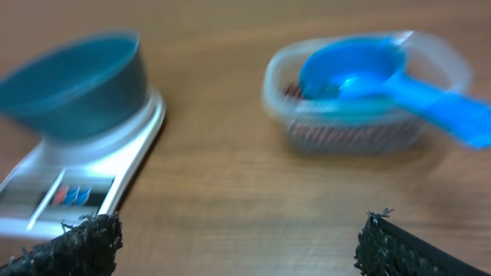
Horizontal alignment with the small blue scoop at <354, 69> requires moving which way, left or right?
right
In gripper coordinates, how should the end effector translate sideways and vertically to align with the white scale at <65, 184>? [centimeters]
18.8 cm to the left / 8.2 cm down
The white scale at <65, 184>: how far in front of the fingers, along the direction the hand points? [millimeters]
142 mm
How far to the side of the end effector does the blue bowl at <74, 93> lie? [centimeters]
15.5 cm to the left
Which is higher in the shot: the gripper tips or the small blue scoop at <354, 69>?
the small blue scoop at <354, 69>
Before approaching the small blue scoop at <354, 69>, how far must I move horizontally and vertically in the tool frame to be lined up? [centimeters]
11.7 cm to the right / 2.7 cm up
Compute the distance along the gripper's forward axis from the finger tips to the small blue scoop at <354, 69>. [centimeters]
20.1 cm
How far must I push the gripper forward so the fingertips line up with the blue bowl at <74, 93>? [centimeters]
14.8 cm
